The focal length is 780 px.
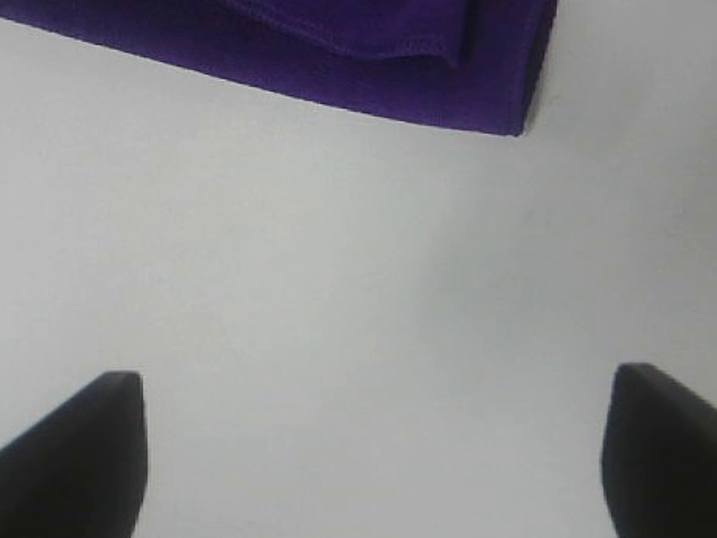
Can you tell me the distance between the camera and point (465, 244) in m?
0.266

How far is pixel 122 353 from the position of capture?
28.8 centimetres

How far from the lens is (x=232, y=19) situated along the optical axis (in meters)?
0.242

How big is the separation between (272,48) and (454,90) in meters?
0.060

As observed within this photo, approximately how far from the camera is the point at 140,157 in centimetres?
27.6

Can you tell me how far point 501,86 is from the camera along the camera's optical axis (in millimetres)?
247

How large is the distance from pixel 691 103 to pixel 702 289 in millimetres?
62

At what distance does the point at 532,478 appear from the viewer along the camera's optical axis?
0.276 m

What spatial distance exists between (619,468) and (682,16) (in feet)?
0.602

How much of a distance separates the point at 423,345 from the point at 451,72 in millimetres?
94

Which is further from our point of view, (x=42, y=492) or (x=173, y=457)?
(x=173, y=457)

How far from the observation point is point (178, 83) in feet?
0.884

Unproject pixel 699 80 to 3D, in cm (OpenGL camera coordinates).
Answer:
(11.1, 6.1, -24.9)

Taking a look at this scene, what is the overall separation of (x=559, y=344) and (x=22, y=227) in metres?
0.196

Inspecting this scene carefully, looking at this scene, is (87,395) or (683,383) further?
(683,383)

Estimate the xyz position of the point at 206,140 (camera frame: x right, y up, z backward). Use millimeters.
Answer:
(-53, 45, -271)

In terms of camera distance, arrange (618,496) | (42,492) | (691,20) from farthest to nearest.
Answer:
(691,20)
(618,496)
(42,492)

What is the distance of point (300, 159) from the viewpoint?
10.54 inches

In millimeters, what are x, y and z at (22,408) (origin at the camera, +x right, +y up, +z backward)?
(-124, -51, -297)

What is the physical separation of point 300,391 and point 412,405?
0.040m

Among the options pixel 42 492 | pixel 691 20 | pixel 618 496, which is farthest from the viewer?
pixel 691 20

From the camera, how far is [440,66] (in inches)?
9.68

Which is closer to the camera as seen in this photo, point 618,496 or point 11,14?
point 618,496
